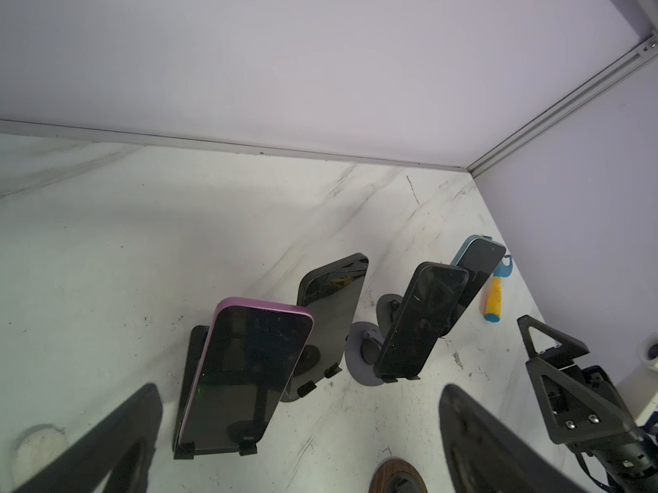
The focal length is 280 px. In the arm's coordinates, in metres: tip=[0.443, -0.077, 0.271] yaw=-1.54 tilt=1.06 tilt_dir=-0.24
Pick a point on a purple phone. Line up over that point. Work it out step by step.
Purple phone: at (249, 375)
Going straight down, the gripper lands at: (218, 409)
Error right in the image: about 0.015 m
Error up in the image: about 0.022 m
Image right, in the arm's axes = (cos(yaw), sin(yaw)) = (cos(-1.54), sin(-1.54)) = (0.031, -1.000)
Image up, in the arm's axes = (-sin(yaw), cos(yaw)) = (1.000, 0.031)
Move = error right * image right + error up * image up = 0.015 * (0.031, -1.000) + 0.022 * (1.000, 0.031) = (0.022, -0.014) m
Target = tip + move = (0.443, -0.077) + (0.022, -0.014) = (0.465, -0.091) m
Length of the move = sqrt(0.022^2 + (-0.014)^2) = 0.026 m
Lined up to begin with (within 0.02 m)? 0.026 >= 0.02, so no
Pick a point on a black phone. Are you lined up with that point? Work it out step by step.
Black phone: at (331, 325)
Going straight down, the gripper lands at: (218, 409)
Error right in the image: about 0.086 m
Error up in the image: about 0.062 m
Image right, in the arm's axes = (cos(yaw), sin(yaw)) = (cos(-1.54), sin(-1.54)) = (0.031, -1.000)
Image up, in the arm's axes = (-sin(yaw), cos(yaw)) = (1.000, 0.031)
Move = error right * image right + error up * image up = 0.086 * (0.031, -1.000) + 0.062 * (1.000, 0.031) = (0.065, -0.084) m
Target = tip + move = (0.443, -0.077) + (0.065, -0.084) = (0.508, -0.161) m
Length of the move = sqrt(0.065^2 + (-0.084)^2) = 0.106 m
Lined up (within 0.02 m)? 0.106 >= 0.02, so no
